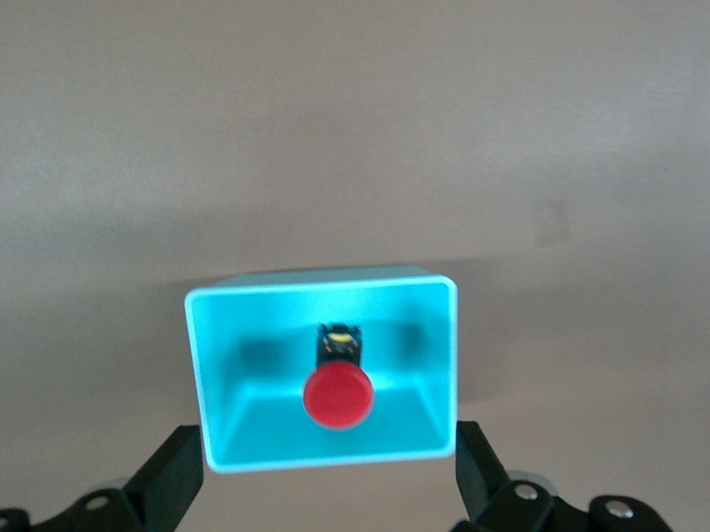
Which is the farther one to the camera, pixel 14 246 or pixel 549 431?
pixel 549 431

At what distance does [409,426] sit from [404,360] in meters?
0.049

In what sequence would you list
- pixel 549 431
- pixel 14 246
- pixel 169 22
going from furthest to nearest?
pixel 549 431
pixel 14 246
pixel 169 22

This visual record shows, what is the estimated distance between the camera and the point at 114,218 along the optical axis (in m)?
0.278

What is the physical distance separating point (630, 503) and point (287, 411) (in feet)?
0.751

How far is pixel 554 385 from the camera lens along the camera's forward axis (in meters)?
0.321

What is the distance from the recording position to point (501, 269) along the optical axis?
0.300m

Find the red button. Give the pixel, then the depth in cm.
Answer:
(338, 397), 22.7 cm

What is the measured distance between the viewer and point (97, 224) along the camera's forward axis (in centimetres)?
27.8

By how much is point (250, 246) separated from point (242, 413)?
0.367 feet

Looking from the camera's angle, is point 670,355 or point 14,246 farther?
point 670,355

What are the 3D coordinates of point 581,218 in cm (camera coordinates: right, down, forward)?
(15.5, -3.6, 29.6)

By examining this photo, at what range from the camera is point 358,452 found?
0.252m

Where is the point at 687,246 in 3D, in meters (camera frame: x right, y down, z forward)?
(0.235, -0.017, 0.305)

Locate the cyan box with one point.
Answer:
(323, 283)

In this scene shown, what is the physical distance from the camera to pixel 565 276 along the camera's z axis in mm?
304

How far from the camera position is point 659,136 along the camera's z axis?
0.288m

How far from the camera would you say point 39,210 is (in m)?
0.274

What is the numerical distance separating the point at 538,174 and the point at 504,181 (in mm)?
24
